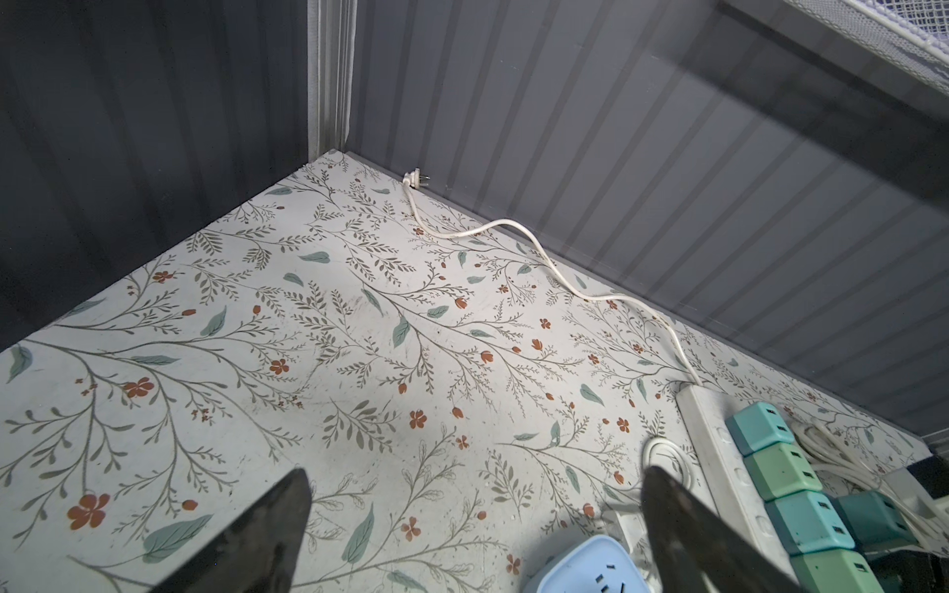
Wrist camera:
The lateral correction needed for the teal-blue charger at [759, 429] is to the right.
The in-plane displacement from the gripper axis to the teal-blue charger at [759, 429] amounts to 30.8cm to the right and 19.1cm down.
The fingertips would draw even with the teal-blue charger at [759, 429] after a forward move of 19.4cm.
